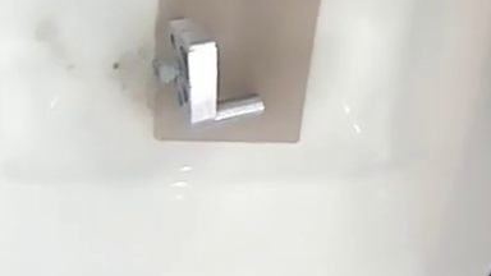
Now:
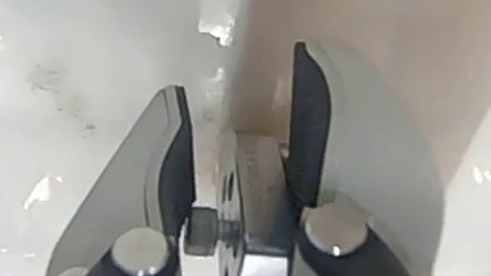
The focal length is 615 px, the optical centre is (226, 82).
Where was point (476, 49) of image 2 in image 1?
out of view
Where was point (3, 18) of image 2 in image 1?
out of view
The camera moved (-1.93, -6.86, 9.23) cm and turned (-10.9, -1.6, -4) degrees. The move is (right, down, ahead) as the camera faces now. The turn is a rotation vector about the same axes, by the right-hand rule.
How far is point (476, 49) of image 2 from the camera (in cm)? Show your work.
Same point in image 1: out of view, so can't triangulate
Depth ≈ 14.0 cm
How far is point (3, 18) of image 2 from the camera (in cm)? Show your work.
Same point in image 1: out of view, so can't triangulate
Depth ≈ 12.6 cm
